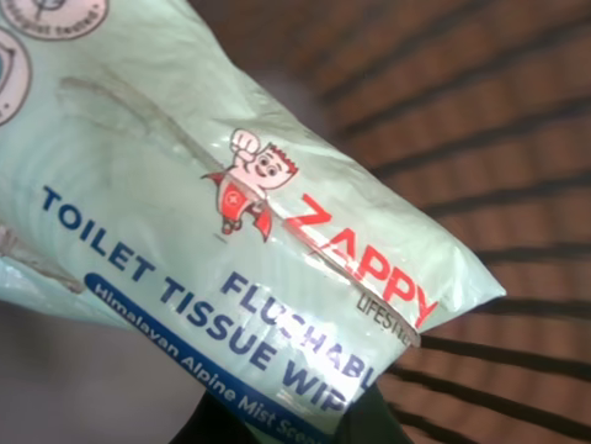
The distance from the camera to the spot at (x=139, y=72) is 2.7 inches.
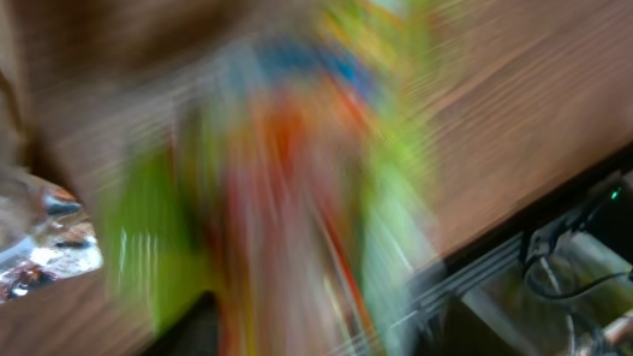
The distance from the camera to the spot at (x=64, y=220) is 7.1 inches.
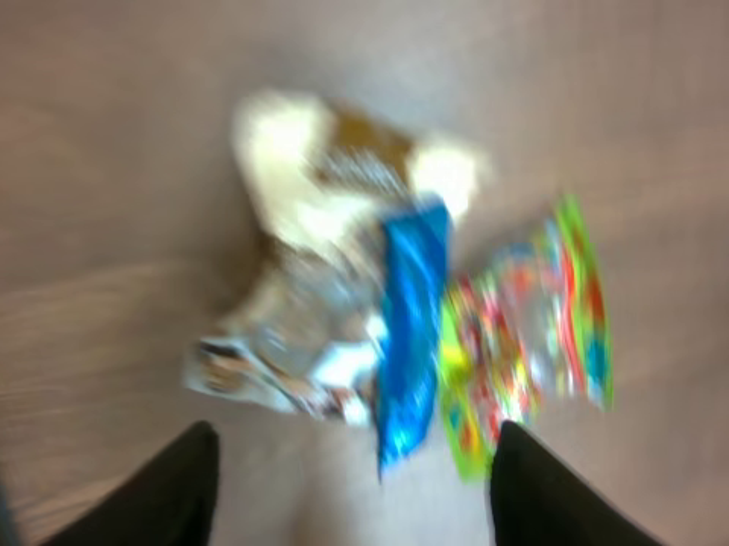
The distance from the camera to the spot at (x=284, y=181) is 12.2 inches.
